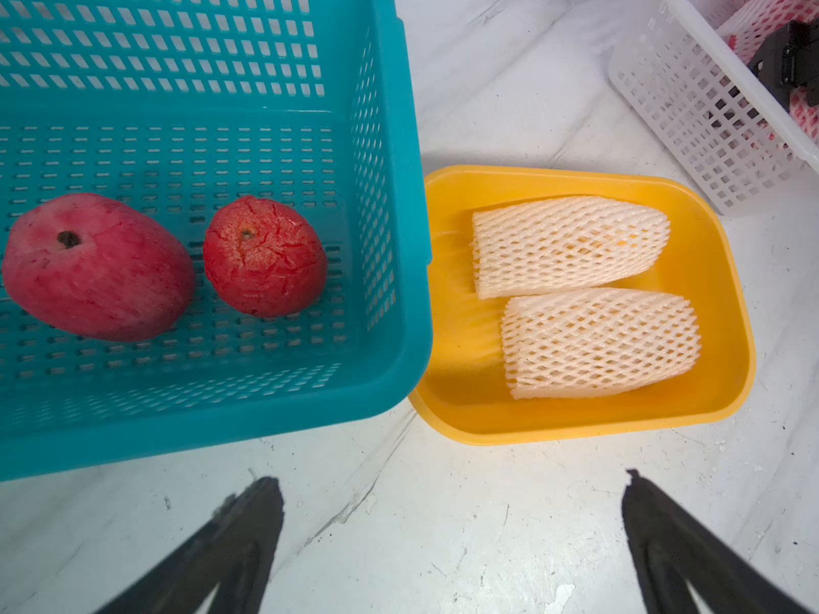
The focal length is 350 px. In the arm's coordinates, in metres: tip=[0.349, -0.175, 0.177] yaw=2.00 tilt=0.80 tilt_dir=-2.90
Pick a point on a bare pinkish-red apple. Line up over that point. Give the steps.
Bare pinkish-red apple: pixel (99, 273)
Going straight down, the gripper lands at: (416, 452)
Gap right in the image ≈ -0.165 m
Gap up in the image ≈ 0.084 m
Image right, in the arm's axes = (cos(yaw), sin(yaw)) = (cos(2.00), sin(2.00)) = (-0.416, 0.909)
Image up, in the arm's axes = (-sin(yaw), cos(yaw)) = (-0.909, -0.416)
Move = gap right * image right + gap up * image up = -0.165 * (-0.416, 0.909) + 0.084 * (-0.909, -0.416) = (-0.008, -0.185) m
Target = tip + move = (0.349, -0.175) + (-0.008, -0.185) = (0.341, -0.360) m
Length of the move = sqrt((-0.008)^2 + (-0.185)^2) = 0.185 m
Lined up before moving (within 0.02 m)? 0.185 >= 0.02, so no
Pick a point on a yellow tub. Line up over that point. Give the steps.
Yellow tub: pixel (461, 397)
Going straight down, the gripper lands at: (416, 452)
Gap right in the image ≈ 0.031 m
Gap up in the image ≈ 0.034 m
Image right, in the arm's axes = (cos(yaw), sin(yaw)) = (cos(2.00), sin(2.00)) = (-0.416, 0.909)
Image up, in the arm's axes = (-sin(yaw), cos(yaw)) = (-0.909, -0.416)
Move = gap right * image right + gap up * image up = 0.031 * (-0.416, 0.909) + 0.034 * (-0.909, -0.416) = (-0.044, 0.014) m
Target = tip + move = (0.349, -0.175) + (-0.044, 0.014) = (0.305, -0.161) m
Length of the move = sqrt((-0.044)^2 + 0.014^2) = 0.046 m
Lined up before moving (within 0.02 m)? 0.046 >= 0.02, so no
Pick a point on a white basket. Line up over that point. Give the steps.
White basket: pixel (699, 99)
Going straight down, the gripper lands at: (416, 452)
Gap right in the image ≈ 0.224 m
Gap up in the image ≈ 0.261 m
Image right, in the arm's axes = (cos(yaw), sin(yaw)) = (cos(2.00), sin(2.00)) = (-0.416, 0.909)
Image up, in the arm's axes = (-sin(yaw), cos(yaw)) = (-0.909, -0.416)
Move = gap right * image right + gap up * image up = 0.224 * (-0.416, 0.909) + 0.261 * (-0.909, -0.416) = (-0.330, 0.095) m
Target = tip + move = (0.349, -0.175) + (-0.330, 0.095) = (0.019, -0.080) m
Length of the move = sqrt((-0.330)^2 + 0.095^2) = 0.343 m
Lined up before moving (within 0.02 m)? 0.343 >= 0.02, so no
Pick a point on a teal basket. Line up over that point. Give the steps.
Teal basket: pixel (177, 105)
Going straight down, the gripper lands at: (416, 452)
Gap right in the image ≈ -0.189 m
Gap up in the image ≈ 0.233 m
Image right, in the arm's axes = (cos(yaw), sin(yaw)) = (cos(2.00), sin(2.00)) = (-0.416, 0.909)
Image up, in the arm's axes = (-sin(yaw), cos(yaw)) = (-0.909, -0.416)
Move = gap right * image right + gap up * image up = -0.189 * (-0.416, 0.909) + 0.233 * (-0.909, -0.416) = (-0.133, -0.269) m
Target = tip + move = (0.349, -0.175) + (-0.133, -0.269) = (0.216, -0.444) m
Length of the move = sqrt((-0.133)^2 + (-0.269)^2) = 0.300 m
Lined up before moving (within 0.02 m)? 0.300 >= 0.02, so no
